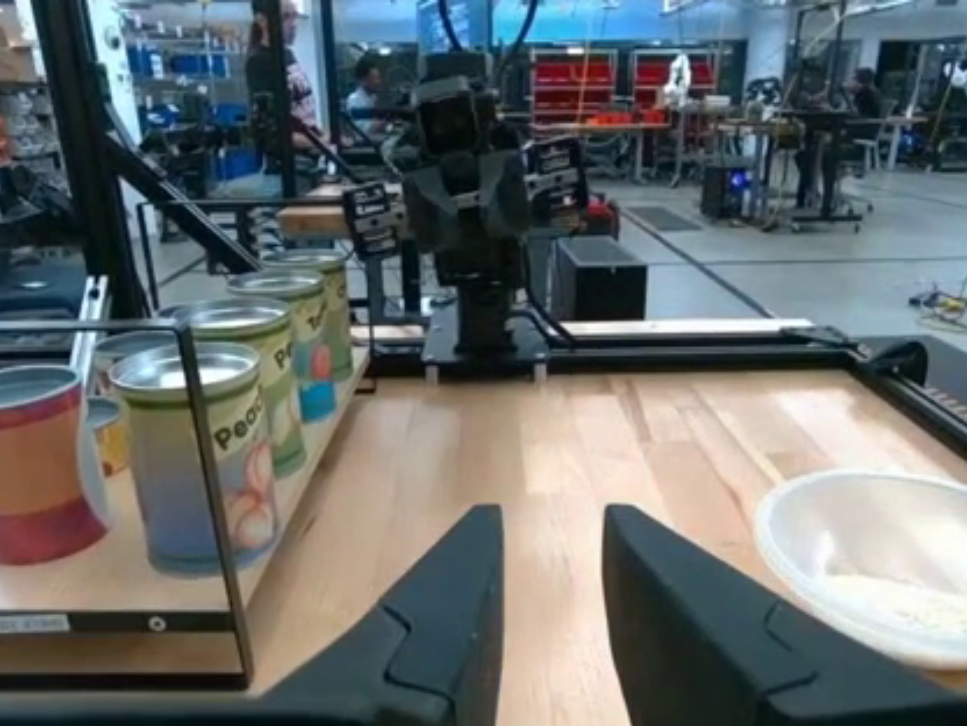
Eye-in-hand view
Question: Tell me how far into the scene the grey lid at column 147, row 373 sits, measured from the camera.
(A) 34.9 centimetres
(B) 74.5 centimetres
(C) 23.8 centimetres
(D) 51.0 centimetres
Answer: A

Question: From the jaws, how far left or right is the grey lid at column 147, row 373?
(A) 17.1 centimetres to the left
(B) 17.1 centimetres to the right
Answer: A

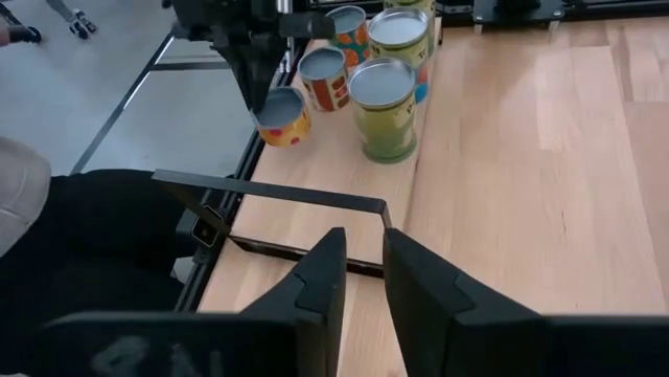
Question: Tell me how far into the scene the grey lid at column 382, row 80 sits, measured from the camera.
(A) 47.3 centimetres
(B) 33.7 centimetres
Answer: B

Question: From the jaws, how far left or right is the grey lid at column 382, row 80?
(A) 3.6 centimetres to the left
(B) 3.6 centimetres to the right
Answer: B

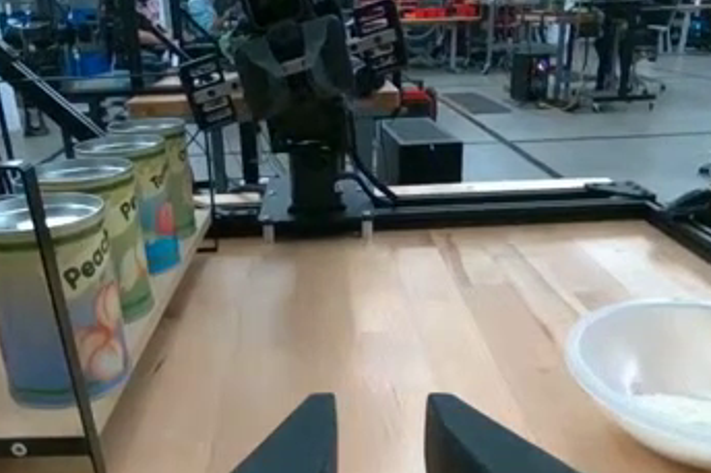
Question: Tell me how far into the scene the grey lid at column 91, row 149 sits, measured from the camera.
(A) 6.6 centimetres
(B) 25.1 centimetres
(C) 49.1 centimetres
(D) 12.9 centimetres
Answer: C

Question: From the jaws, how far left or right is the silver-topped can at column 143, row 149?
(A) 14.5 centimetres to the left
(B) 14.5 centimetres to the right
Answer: A

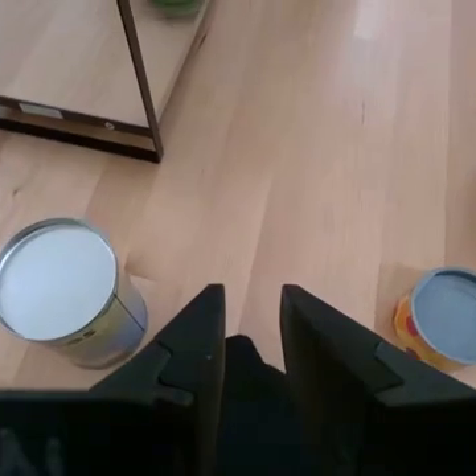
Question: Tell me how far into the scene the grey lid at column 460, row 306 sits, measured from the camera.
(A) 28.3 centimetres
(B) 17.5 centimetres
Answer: A

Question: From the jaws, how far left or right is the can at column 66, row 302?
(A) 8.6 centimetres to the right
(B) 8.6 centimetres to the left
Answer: B

